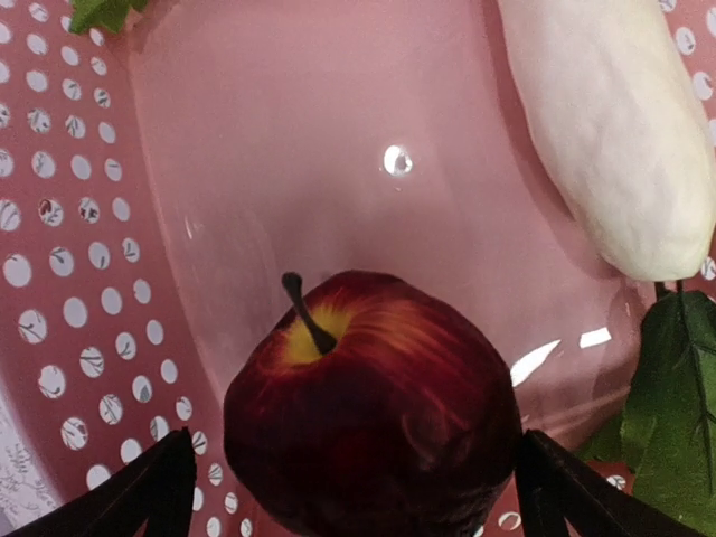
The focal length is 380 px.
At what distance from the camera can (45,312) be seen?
0.076m

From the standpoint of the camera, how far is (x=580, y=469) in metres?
0.067

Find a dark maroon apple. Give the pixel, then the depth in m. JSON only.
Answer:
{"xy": [369, 414], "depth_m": 0.071}

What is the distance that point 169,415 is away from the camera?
0.366 ft

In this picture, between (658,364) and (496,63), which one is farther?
(496,63)

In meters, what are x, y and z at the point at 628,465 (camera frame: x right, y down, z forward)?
(0.099, 0.073, 0.100)

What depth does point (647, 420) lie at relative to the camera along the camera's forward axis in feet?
0.289

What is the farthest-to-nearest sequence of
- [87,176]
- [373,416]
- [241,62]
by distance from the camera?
[241,62], [87,176], [373,416]

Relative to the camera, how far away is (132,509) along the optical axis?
6.0 centimetres

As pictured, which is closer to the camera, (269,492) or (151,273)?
(269,492)

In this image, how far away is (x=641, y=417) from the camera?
0.297 feet

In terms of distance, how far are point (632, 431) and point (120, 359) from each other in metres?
0.164

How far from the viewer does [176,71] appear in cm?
12.6

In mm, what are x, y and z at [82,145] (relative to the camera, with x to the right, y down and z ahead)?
(-90, -39, 100)

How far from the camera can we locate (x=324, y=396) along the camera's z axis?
2.90 inches

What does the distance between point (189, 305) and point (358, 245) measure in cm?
6.8

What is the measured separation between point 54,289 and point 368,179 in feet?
0.332

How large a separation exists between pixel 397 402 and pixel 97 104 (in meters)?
0.137
